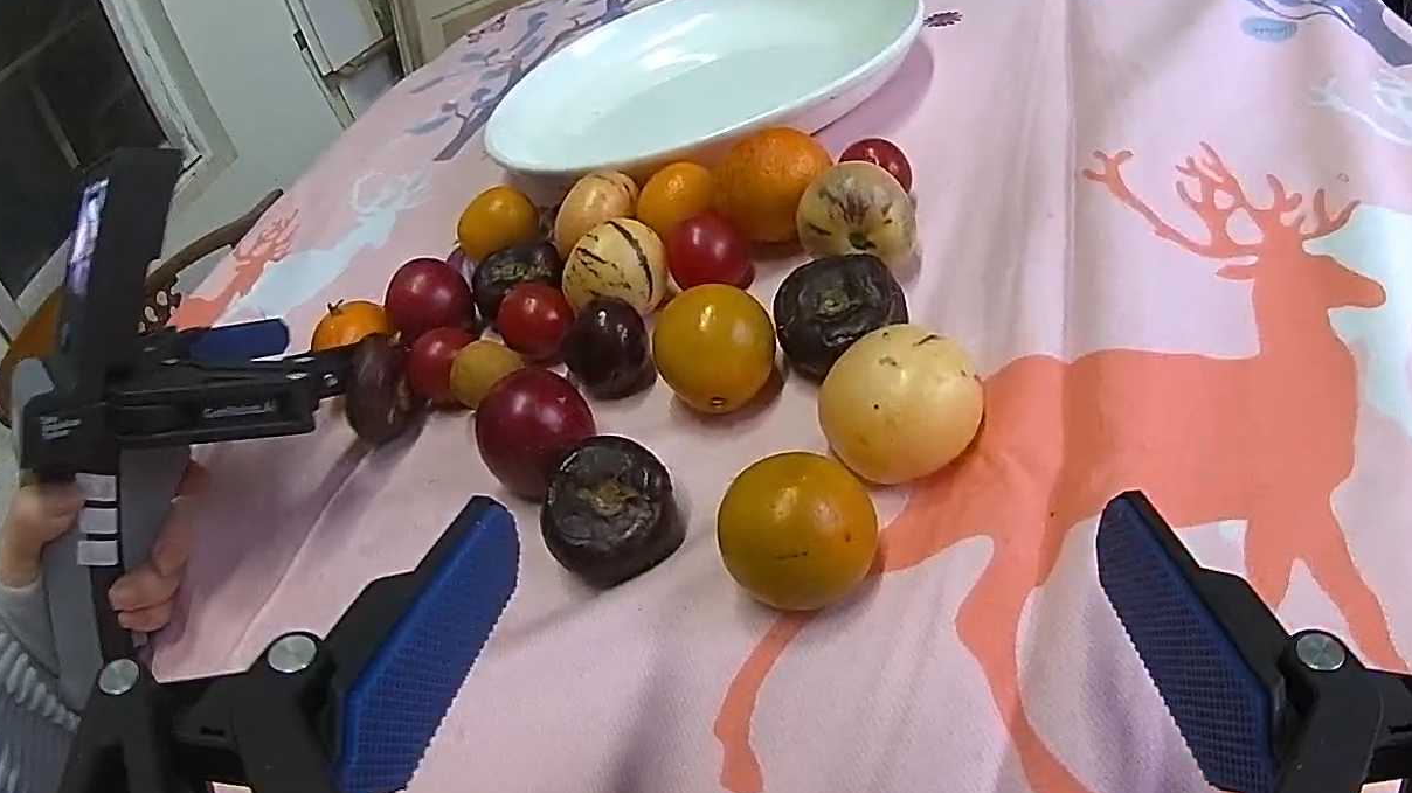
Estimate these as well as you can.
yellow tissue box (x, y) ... Yellow tissue box not found.
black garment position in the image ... Black garment not found.
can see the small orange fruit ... True.
